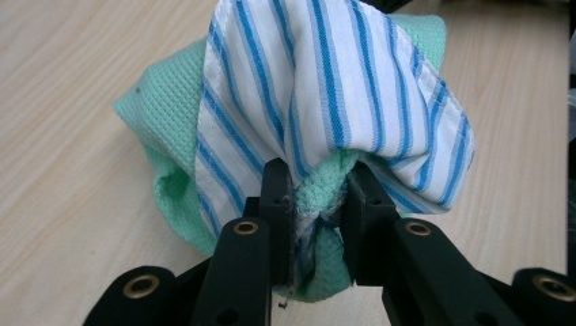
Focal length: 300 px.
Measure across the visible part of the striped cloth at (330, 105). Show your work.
Real size ≈ 8.4 cm
Edge pixels: (199, 120), (452, 93)
Size in pixels = √((452 − 199)² + (120 − 93)²) = 254 px
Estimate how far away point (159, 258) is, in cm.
14.9
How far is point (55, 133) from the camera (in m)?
0.169
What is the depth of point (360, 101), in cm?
8.1
